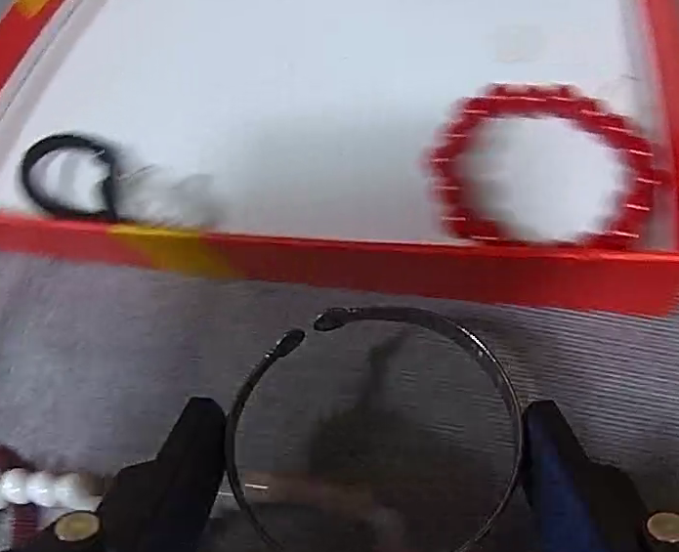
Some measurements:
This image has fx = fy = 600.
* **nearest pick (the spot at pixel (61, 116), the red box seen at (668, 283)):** red box seen at (668, 283)
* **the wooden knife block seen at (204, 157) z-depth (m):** no wooden knife block in view
